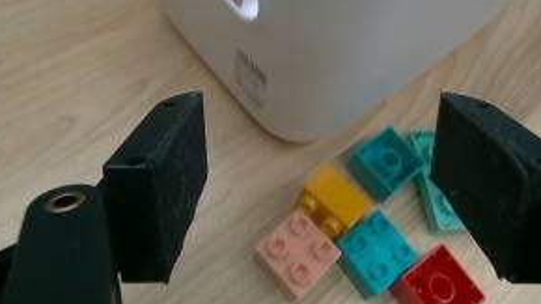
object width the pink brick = 3.2 cm
